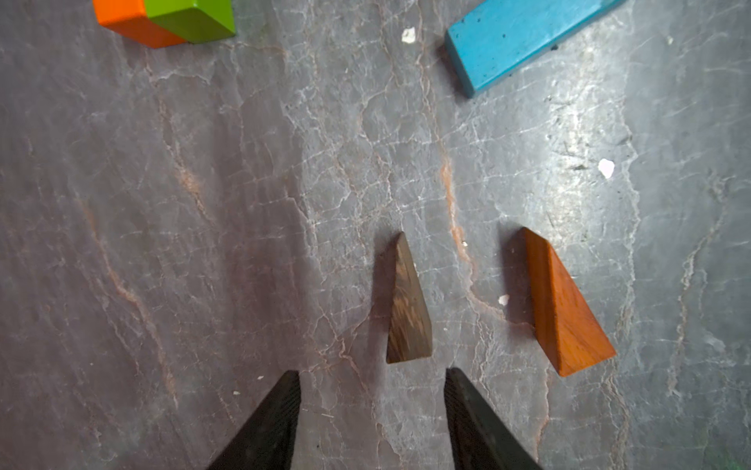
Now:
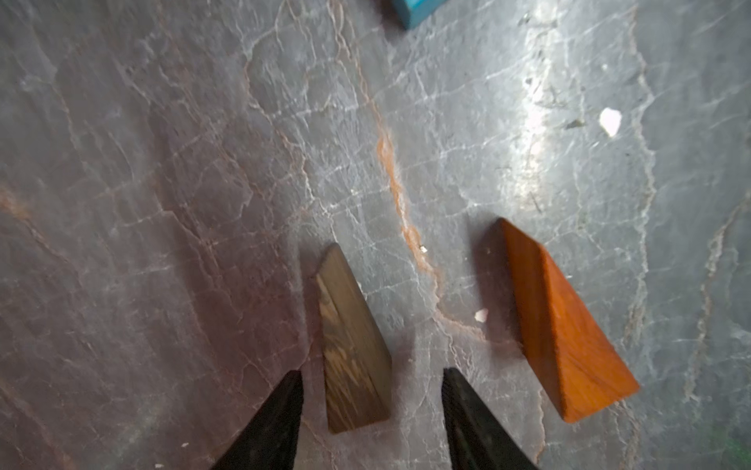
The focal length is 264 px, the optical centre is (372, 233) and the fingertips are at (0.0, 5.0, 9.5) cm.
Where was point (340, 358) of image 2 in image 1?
[403, 304]
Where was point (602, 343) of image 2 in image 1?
[588, 316]
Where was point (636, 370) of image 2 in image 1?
[626, 361]
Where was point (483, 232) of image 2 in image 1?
[510, 236]
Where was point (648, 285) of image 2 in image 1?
[635, 291]
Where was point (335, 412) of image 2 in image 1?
[393, 346]
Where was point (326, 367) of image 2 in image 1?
[393, 310]
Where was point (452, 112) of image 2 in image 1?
[494, 152]
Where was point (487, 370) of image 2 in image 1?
[504, 345]
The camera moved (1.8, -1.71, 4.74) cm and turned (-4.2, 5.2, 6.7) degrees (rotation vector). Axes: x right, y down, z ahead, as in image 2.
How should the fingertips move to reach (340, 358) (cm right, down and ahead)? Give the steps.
Same point in image 1: (403, 304)
Lens distortion: small
With the camera's turn undone = (403, 304) rotated by (4.2, -5.2, -6.7) degrees = (385, 281)
Disparity in y = 281 - 358 = -77 px
Pixels from centre = 281 - 233 = 48 px
Depth = (focal length * move down - pixels from centre * move ahead) / disparity = (264 * (-1.71) - 48 * 4.74) / (-77) = (-451.44 - 227.52) / (-77) = -678.96 / (-77) = 8.8 cm
Right of the camera ≈ -1.1 cm
Down from the camera ≈ 3.9 cm
Offset = (right, down, depth) - fingertips = (-1.1, 3.9, 8.8) - (0.0, 5.0, 9.5) = (-1.1, -1.1, -0.7) cm
Would closing now pinch that exact spot? maybe
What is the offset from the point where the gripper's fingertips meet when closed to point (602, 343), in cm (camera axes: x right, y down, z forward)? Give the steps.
Same point in image 1: (588, 316)
Lens distortion: small
With the camera's turn undone = (588, 316) rotated by (4.2, -5.2, -6.7) degrees = (554, 268)
Disparity in y = 268 - 343 = -75 px
Pixels from centre = 268 - 233 = 35 px
Depth = (focal length * move down - pixels from centre * move ahead) / disparity = (264 * (-1.71) - 35 * 4.74) / (-75) = (-451.44 - 165.9) / (-75) = -617.34 / (-75) = 8.2 cm
Right of the camera ≈ 7.2 cm
Down from the camera ≈ 3.2 cm
Offset = (right, down, depth) - fingertips = (7.2, 3.2, 8.2) - (0.0, 5.0, 9.5) = (7.2, -1.8, -1.3) cm
Would closing now pinch that exact spot? no
